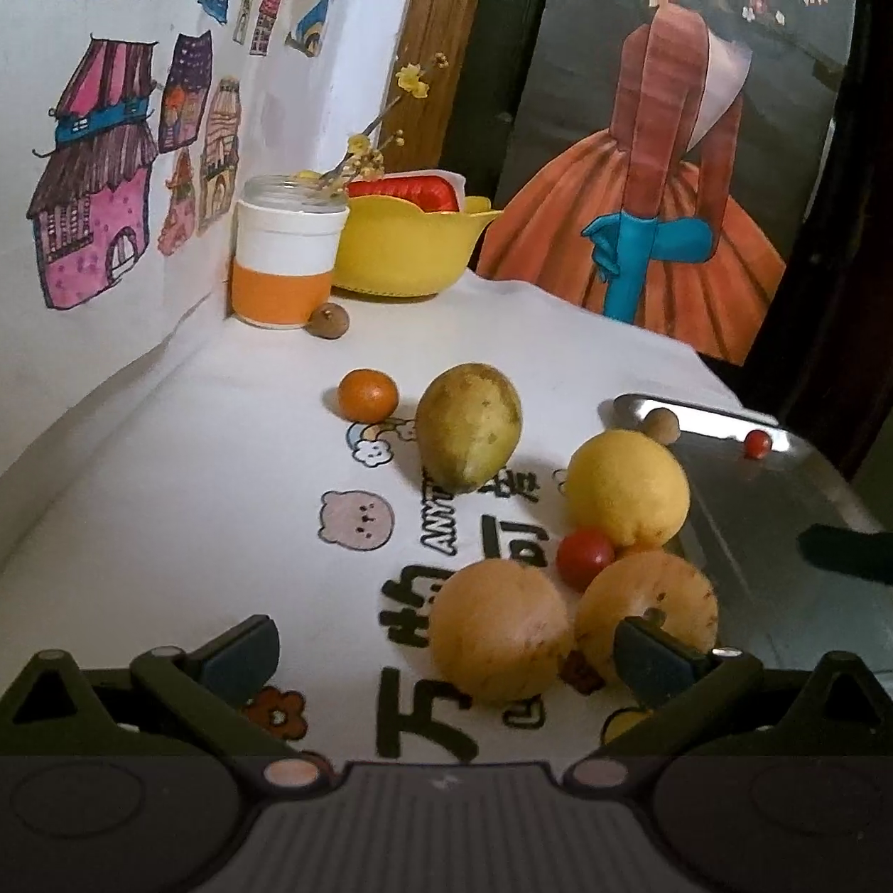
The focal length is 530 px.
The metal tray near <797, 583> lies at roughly twenty-five centimetres from the camera.
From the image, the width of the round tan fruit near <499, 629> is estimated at four centimetres.
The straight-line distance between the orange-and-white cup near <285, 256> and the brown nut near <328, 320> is six centimetres.
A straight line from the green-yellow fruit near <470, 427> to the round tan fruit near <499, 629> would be eleven centimetres long.
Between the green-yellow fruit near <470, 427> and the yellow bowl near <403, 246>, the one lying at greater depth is the yellow bowl.
